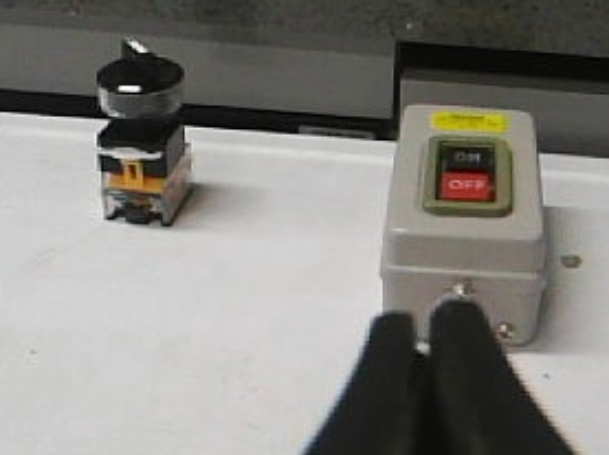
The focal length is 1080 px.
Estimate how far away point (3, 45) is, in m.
0.535
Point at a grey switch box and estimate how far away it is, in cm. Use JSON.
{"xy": [464, 225], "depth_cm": 38.2}
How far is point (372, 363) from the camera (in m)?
0.098
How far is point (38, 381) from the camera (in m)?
0.371
